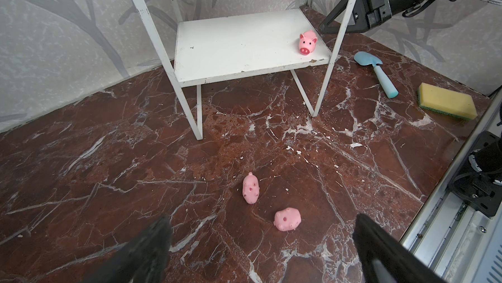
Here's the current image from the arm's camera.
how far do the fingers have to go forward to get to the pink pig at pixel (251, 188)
19.2 centimeters
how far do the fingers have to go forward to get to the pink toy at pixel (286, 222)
14.7 centimeters
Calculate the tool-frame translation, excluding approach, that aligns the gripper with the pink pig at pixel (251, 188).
left by 1.7 centimeters, down by 17.3 centimeters
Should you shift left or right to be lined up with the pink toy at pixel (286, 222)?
right
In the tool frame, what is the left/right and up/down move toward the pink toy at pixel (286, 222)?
right by 4.3 centimeters, down by 19.9 centimeters
